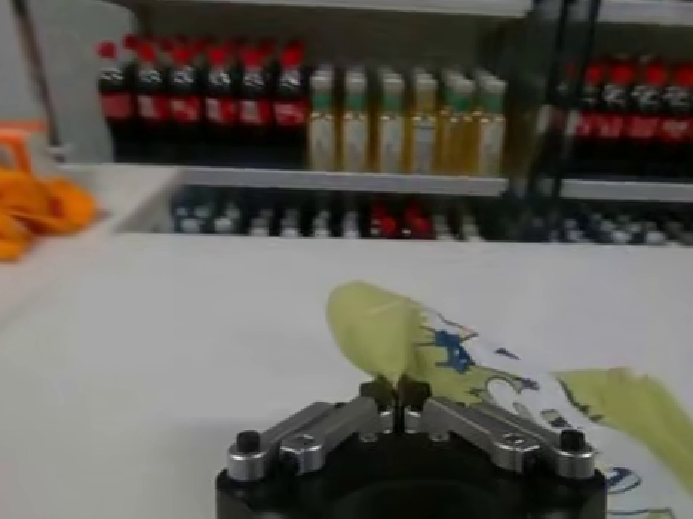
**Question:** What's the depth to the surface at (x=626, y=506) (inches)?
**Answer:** roughly 10.2 inches

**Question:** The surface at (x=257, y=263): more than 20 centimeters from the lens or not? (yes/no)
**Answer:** yes

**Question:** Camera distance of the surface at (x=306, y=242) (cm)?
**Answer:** roughly 57.1 centimeters

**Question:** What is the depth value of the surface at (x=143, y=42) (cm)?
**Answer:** roughly 106.0 centimeters

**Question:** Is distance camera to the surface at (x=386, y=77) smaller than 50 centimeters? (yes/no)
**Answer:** no

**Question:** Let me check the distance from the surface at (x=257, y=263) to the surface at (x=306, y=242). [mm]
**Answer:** roughly 72 millimeters

